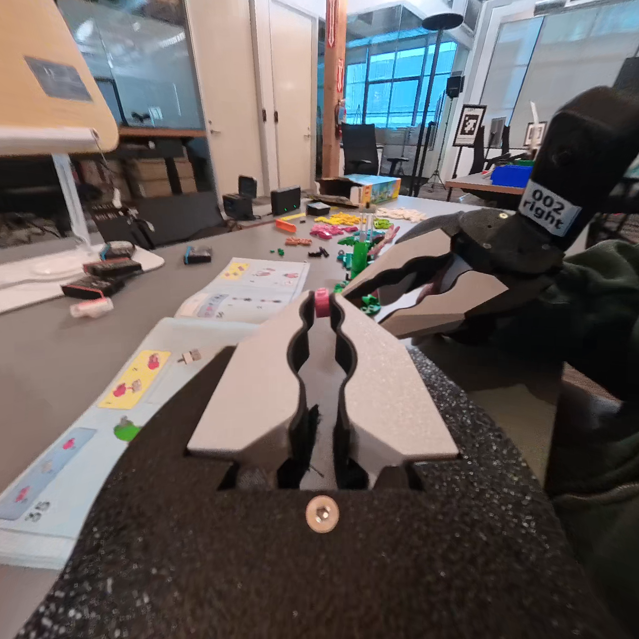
Check which of point (368, 13) and point (222, 20) is farther from the camera. Use a full sentence.
Answer:
Of the pair point (368, 13) and point (222, 20), the one farther out is point (368, 13).
Find how much deeper point (144, 48) is than point (359, 415) in this image. Use a full sentence.
Answer:
Seen from the camera, point (144, 48) lies further off than point (359, 415) by about 2.95 meters.
Which is closer to where the photo was taken from, point (386, 33) or point (601, 299)? Use a full sentence.
Answer:
When point (386, 33) and point (601, 299) are compared by distance to the camera, the closer is point (601, 299).
Depth to point (594, 21), please. Use a full sentence.
Answer:
Point (594, 21) lies at roughly 4.20 meters from the camera.
In three-dimensional space, how far apart are point (359, 415) and point (594, 21)? Use a full sentence.
Answer:
The 3D distance between point (359, 415) and point (594, 21) comes to 7.36 meters.
